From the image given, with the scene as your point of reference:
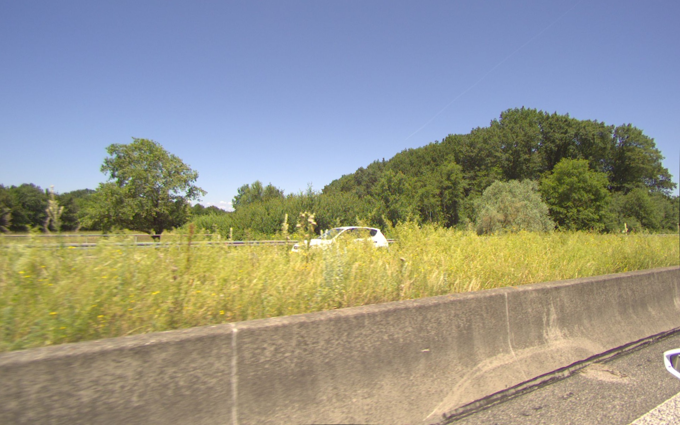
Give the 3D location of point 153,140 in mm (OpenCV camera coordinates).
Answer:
(-22442, -8524, 41421)

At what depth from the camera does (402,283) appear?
10.6 feet

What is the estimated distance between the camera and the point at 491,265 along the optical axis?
426 cm

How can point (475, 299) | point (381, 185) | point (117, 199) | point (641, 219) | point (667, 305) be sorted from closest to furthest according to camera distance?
point (475, 299)
point (667, 305)
point (117, 199)
point (381, 185)
point (641, 219)

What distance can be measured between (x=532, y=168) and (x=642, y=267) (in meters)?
79.0

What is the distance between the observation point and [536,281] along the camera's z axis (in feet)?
12.3

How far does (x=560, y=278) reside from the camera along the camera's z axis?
3.97m

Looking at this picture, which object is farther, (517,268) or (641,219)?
(641,219)

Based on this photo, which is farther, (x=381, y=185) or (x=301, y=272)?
(x=381, y=185)

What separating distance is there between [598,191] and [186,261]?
65.7 meters

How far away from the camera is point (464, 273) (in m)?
4.17

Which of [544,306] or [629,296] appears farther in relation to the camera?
[629,296]

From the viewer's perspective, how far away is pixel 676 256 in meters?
6.31

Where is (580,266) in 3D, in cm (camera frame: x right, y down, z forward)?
(307, 64, 451)

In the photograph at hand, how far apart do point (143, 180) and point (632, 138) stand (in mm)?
98556

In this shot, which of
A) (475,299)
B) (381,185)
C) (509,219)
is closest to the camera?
(475,299)

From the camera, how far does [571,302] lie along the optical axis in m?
3.86

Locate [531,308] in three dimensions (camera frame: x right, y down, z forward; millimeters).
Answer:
(1904, 903, 3517)

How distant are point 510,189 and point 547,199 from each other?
9.29 metres

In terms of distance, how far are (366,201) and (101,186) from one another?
31.2 m

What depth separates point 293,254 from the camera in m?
3.99

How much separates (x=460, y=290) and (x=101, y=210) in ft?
136

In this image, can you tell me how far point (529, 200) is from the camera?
173 ft
